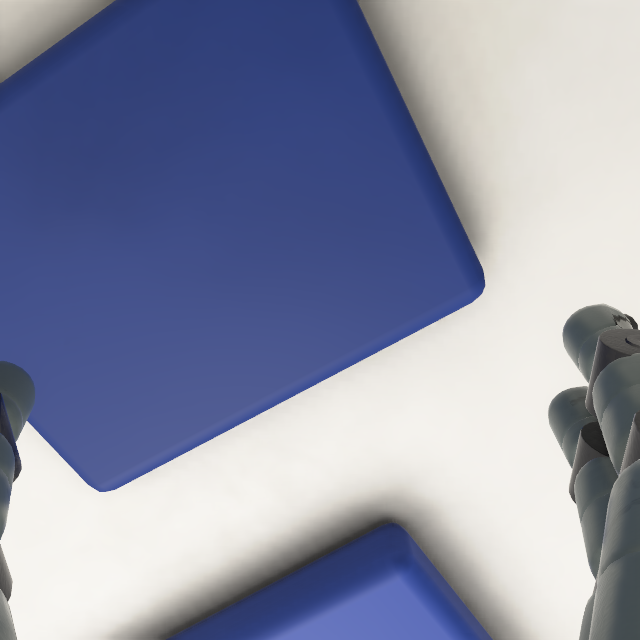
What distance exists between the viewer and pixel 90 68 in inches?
5.70

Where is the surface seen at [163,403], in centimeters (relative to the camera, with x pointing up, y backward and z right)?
(-3.1, -18.6, -5.9)

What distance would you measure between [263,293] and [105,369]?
65mm

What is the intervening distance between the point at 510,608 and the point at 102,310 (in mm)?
255

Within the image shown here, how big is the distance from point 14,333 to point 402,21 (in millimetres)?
170

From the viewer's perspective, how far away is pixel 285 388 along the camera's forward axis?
0.610 ft

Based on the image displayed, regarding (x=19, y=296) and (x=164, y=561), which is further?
(x=164, y=561)

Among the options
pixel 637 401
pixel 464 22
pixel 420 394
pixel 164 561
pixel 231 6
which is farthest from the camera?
pixel 164 561

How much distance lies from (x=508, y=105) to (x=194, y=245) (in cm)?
11.9

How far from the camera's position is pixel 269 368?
18.2cm

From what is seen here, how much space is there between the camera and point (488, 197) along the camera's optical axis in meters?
0.18

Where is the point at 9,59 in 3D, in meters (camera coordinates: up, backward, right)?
(0.086, -0.164, -0.102)

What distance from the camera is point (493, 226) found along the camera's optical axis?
18.9 centimetres

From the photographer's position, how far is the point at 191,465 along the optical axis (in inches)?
8.89

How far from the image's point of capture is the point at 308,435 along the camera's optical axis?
0.22m

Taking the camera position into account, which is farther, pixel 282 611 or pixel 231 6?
pixel 282 611

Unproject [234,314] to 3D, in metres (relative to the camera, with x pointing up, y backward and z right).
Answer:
(0.002, -0.174, -0.030)

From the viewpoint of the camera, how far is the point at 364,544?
0.23 meters

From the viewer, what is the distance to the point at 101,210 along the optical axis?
6.29 inches

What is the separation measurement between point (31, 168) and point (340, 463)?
0.548ft

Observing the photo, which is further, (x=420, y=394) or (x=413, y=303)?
(x=420, y=394)

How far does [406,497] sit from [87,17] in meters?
0.23

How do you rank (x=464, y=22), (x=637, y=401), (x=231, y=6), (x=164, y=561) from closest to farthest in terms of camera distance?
(x=637, y=401), (x=231, y=6), (x=464, y=22), (x=164, y=561)
